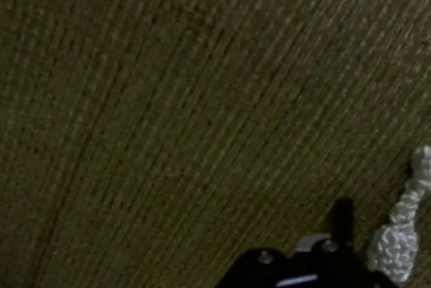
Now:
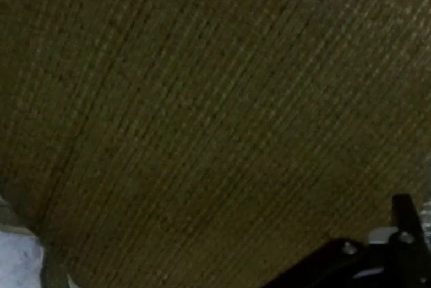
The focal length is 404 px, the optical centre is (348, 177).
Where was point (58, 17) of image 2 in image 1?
[27, 88]
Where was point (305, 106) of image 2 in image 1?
[304, 175]
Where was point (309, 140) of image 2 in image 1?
[309, 210]
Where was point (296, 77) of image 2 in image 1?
[293, 146]
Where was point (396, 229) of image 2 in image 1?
on the gripper
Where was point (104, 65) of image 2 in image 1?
[81, 137]
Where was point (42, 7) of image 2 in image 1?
[9, 78]
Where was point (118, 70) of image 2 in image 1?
[96, 142]
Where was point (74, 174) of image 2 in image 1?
[60, 245]
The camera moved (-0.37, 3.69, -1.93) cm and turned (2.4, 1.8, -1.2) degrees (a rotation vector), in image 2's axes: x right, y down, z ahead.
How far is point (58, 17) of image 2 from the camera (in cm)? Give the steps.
In image 1: (27, 88)
Lens distortion: small
With the camera's turn undone = (27, 88) rotated by (-2.4, -1.8, 1.2) degrees = (11, 97)
Parallax in y = 97 − 17 = 80 px
Pixels from centre = 97 − 177 = -80 px
Depth = (focal length × move down − pixels from centre × move ahead) ÷ parallax = (404 × 3.69 − (-80) × (-1.93)) ÷ 80 = (1490.76 − 154.4) ÷ 80 = 1336.36 ÷ 80 = 16.7 cm
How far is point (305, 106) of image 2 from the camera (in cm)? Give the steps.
In image 1: (304, 175)
Lens distortion: small
With the camera's turn undone = (304, 175) rotated by (-2.4, -1.8, 1.2) degrees = (291, 191)
Parallax in y = 191 − 106 = 85 px
Pixels from centre = 191 − 177 = 14 px
Depth = (focal length × move down − pixels from centre × move ahead) ÷ parallax = (404 × 3.69 − 14 × (-1.93)) ÷ 85 = (1490.76 − (-27.02)) ÷ 85 = 1517.78 ÷ 85 = 17.9 cm
